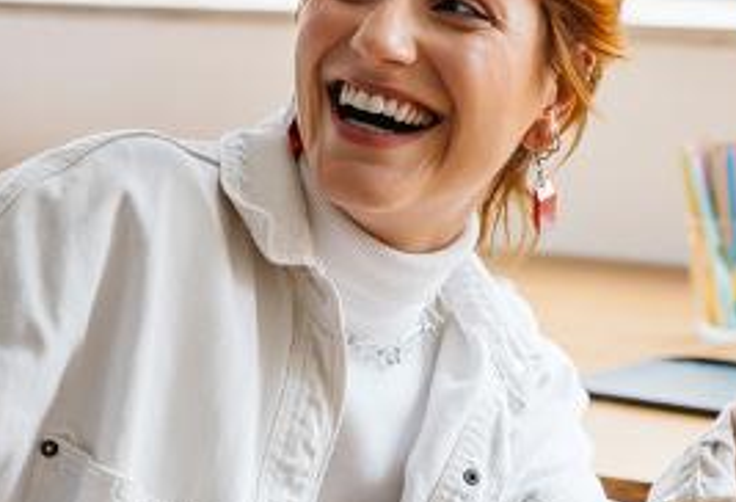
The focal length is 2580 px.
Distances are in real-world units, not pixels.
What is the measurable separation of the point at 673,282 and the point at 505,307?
108 cm

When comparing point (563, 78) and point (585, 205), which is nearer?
point (563, 78)

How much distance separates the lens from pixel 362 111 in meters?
1.55

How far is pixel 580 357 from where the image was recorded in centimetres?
242

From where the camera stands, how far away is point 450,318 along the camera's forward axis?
1688 millimetres

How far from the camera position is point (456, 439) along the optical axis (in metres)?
1.62

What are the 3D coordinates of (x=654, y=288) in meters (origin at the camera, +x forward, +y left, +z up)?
(2.75, -0.30, -0.04)

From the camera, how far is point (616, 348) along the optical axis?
2.45 metres

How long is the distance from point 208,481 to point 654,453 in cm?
62

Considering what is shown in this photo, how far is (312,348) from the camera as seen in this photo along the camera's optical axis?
1582mm

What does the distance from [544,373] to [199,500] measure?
0.99 ft

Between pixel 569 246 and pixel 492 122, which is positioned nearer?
pixel 492 122

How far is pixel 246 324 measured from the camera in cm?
156

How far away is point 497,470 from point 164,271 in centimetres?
26

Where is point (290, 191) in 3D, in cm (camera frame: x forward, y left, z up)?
(158, 5, 4)

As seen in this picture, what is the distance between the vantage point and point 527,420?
5.55 ft

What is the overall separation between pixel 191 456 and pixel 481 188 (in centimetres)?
26

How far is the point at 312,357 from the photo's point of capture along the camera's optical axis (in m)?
1.58

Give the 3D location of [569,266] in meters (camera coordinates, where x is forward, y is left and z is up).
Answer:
(2.89, -0.22, -0.02)

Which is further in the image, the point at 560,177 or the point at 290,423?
the point at 560,177

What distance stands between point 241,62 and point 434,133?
5.22 ft
